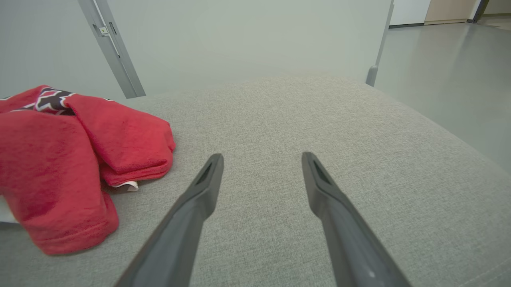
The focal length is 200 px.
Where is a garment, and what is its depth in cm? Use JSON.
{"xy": [52, 160], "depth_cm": 16.1}
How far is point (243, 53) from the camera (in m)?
0.724
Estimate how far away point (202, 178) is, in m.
0.089
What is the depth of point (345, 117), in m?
0.306
